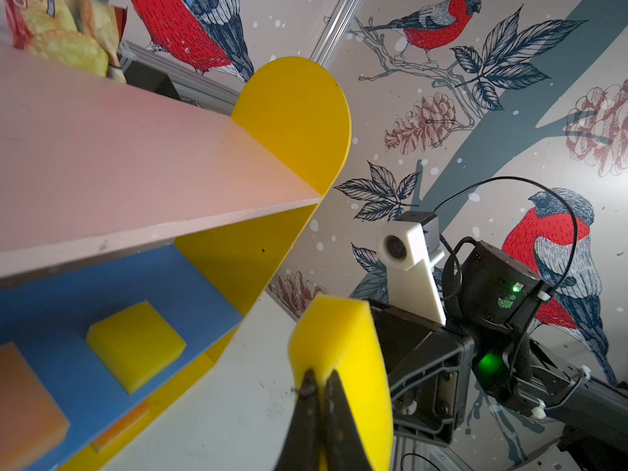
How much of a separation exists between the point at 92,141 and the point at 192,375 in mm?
455

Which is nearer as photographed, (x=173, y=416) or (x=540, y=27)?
(x=173, y=416)

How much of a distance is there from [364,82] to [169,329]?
0.650m

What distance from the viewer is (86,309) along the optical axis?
357mm

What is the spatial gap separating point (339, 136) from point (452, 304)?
9.68 inches

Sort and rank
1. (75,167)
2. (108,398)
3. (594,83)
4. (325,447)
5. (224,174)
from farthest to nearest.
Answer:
1. (594,83)
2. (108,398)
3. (224,174)
4. (75,167)
5. (325,447)

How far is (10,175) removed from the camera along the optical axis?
12.2 centimetres

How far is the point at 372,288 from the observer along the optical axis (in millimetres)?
751

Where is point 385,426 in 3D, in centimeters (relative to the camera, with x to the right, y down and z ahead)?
(3.1, 7.8, 11.8)

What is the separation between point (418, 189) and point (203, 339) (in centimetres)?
54.9

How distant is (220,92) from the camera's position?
514 millimetres

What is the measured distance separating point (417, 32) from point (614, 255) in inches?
23.84

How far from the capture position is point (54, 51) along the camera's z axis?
24.0 centimetres

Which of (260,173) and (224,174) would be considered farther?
(260,173)

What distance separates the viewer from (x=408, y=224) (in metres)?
0.200

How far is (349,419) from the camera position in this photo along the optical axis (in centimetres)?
7.1

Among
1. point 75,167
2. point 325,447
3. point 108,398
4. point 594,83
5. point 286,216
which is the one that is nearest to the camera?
point 325,447

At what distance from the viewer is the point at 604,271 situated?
1.764 feet

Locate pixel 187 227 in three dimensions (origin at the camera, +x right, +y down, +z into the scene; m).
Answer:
(-0.082, -0.005, 0.175)

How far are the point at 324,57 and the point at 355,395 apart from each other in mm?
763

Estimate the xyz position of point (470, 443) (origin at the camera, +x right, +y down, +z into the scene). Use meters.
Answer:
(0.424, 0.526, 0.724)

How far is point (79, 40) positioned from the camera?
24.7 cm

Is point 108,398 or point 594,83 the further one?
point 594,83
